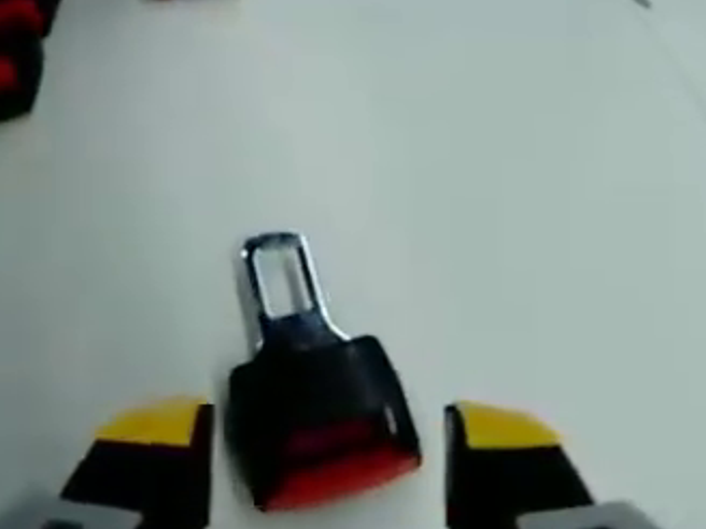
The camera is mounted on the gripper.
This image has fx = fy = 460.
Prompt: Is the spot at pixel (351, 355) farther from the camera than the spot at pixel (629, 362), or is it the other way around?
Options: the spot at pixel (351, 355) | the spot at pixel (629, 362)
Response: the spot at pixel (629, 362)

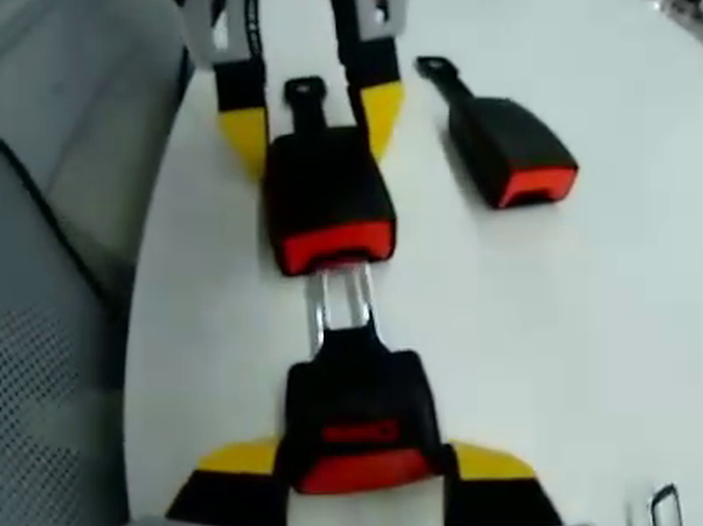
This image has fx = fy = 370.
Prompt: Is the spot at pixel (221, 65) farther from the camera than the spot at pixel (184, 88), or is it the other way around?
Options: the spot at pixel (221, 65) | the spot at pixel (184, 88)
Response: the spot at pixel (184, 88)

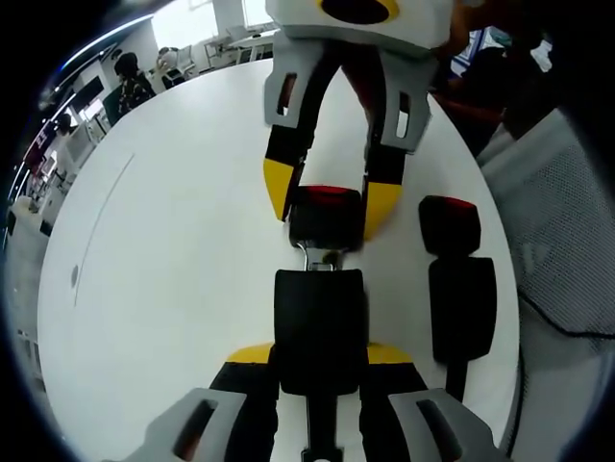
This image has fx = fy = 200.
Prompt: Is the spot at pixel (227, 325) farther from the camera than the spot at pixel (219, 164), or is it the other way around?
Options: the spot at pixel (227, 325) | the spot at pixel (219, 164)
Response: the spot at pixel (219, 164)

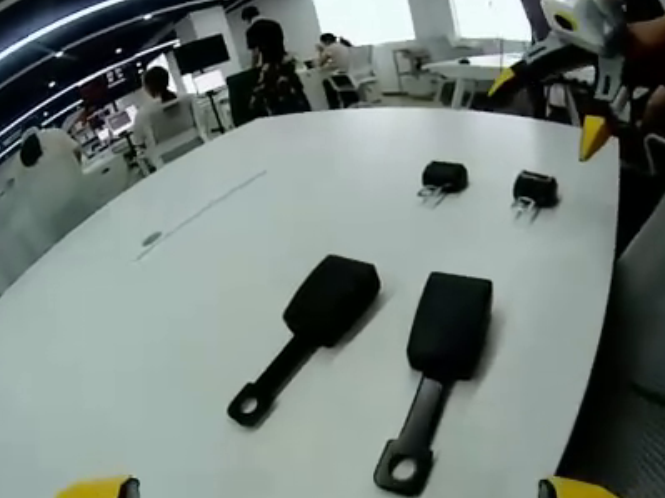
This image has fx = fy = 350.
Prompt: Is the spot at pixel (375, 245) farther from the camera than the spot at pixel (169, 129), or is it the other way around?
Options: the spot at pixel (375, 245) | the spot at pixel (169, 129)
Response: the spot at pixel (169, 129)

